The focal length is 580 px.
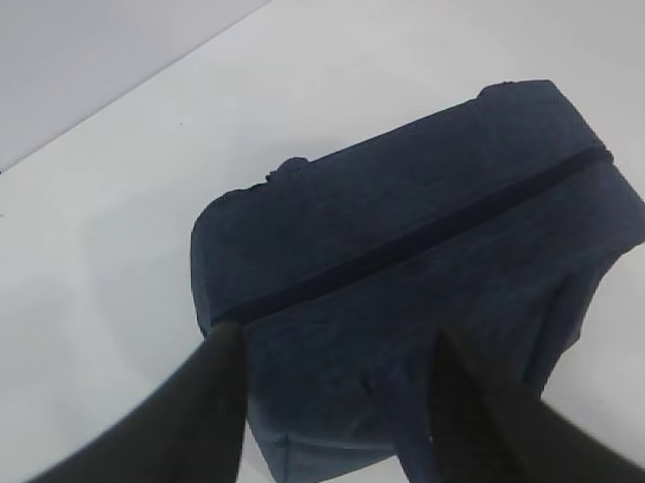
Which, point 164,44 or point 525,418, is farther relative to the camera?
point 164,44

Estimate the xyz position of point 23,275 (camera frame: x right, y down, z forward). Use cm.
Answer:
(-20.6, 2.3, 40.9)

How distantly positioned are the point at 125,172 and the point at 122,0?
0.413 ft

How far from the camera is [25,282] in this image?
0.406 m

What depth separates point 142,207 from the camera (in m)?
0.435

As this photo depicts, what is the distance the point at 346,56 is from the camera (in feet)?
1.685

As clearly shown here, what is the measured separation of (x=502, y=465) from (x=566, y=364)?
0.333 m

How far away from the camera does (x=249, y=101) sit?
0.487 meters

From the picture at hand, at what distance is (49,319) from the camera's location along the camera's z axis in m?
0.394

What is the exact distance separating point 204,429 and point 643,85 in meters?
0.527

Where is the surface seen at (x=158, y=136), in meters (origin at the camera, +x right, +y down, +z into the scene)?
(-0.132, -0.085, 0.468)

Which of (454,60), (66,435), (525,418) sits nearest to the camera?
(525,418)

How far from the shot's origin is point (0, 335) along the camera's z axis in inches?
15.30

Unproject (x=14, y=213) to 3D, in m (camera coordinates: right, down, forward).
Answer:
(-0.225, -0.021, 0.432)

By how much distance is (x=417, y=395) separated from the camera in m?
0.212

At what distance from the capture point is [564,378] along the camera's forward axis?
373 millimetres

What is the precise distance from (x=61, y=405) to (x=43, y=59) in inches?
9.08

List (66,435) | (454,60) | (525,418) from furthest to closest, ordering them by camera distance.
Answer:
(454,60), (66,435), (525,418)

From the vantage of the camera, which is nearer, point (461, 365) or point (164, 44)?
point (461, 365)

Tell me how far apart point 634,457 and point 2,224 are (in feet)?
1.456

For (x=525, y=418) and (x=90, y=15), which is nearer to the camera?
(x=525, y=418)

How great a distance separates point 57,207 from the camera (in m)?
0.435

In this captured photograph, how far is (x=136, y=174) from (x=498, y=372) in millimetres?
400
